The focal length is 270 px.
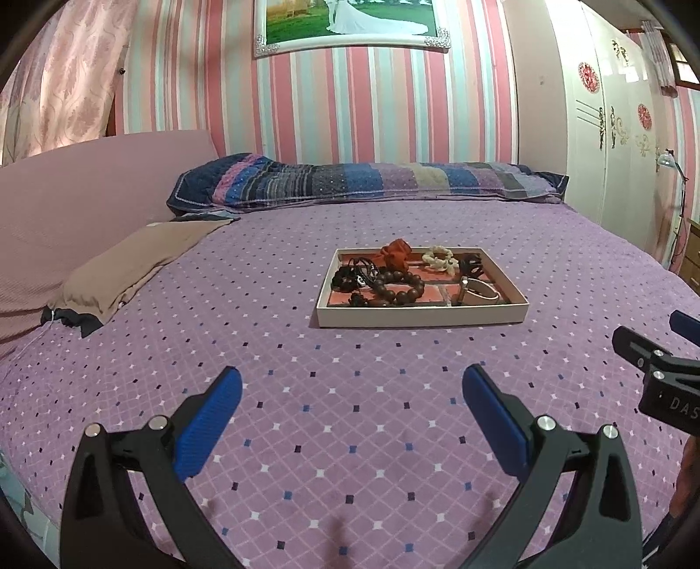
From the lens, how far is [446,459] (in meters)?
0.205

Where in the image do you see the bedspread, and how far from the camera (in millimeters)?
[351,416], 260 millimeters

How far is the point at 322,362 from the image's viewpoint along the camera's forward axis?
1.092 ft

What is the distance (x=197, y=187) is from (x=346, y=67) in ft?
4.102

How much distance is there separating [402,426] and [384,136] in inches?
71.71

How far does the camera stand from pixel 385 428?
24.2 cm

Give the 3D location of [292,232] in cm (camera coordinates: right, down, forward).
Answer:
(-18.1, -17.1, 82.1)

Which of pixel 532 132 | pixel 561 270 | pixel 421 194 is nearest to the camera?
pixel 561 270

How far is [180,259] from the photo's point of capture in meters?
0.715

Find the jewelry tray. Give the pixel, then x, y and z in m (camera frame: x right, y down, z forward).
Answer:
(420, 315), at (0.100, 0.041, 0.378)

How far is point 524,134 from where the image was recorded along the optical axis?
4.742ft

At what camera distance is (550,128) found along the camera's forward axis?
113.3 cm

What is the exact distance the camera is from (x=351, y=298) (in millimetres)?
446

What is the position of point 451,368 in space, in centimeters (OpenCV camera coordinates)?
(12.6, 10.1, 30.9)

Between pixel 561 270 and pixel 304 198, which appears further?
pixel 304 198

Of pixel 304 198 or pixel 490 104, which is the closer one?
pixel 304 198

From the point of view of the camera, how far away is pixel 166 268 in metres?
0.665

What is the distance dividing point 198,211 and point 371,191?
875 mm

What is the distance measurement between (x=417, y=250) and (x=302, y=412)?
43.2cm
